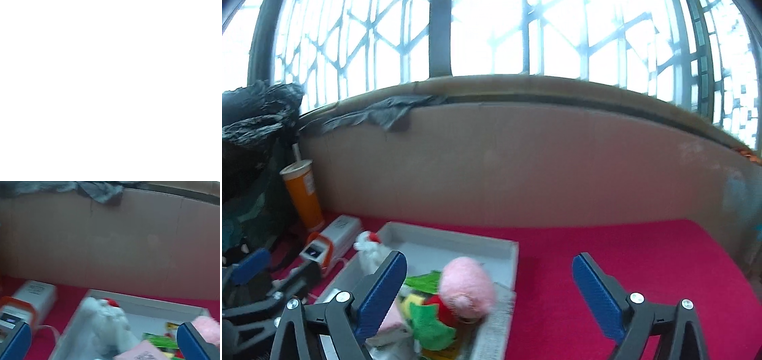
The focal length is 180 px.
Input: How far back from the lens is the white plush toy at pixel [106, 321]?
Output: 236 mm.
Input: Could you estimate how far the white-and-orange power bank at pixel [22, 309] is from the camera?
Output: 286 mm.
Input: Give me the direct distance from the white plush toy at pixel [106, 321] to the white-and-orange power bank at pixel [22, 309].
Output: 154 mm.
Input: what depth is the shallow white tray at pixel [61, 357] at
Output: 237 mm.
